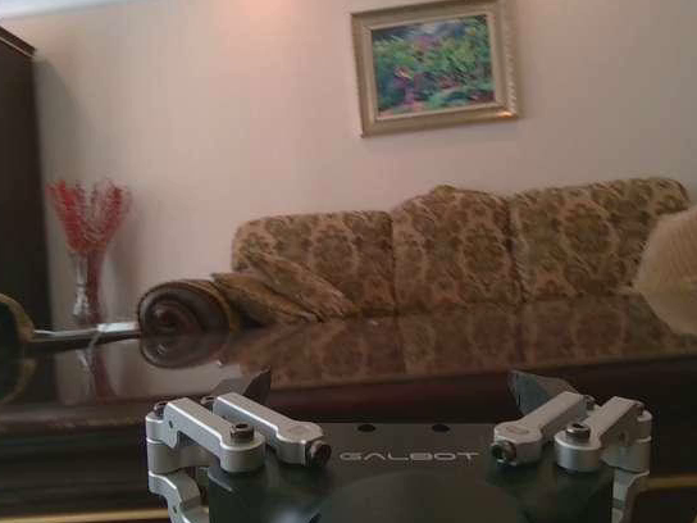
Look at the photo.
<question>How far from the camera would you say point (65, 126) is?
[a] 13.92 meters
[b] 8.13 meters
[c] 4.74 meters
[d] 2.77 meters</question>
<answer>d</answer>
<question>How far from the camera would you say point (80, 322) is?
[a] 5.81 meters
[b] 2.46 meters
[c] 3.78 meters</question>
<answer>b</answer>
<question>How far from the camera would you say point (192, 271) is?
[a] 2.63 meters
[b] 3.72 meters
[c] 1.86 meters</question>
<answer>a</answer>
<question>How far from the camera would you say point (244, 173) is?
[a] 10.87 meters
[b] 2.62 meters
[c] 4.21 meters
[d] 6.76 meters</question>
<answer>b</answer>
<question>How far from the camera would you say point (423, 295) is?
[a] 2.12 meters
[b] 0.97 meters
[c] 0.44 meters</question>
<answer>a</answer>
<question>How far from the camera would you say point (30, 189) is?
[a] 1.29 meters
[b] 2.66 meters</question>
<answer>b</answer>
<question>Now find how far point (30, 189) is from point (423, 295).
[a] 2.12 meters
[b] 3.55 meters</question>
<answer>a</answer>
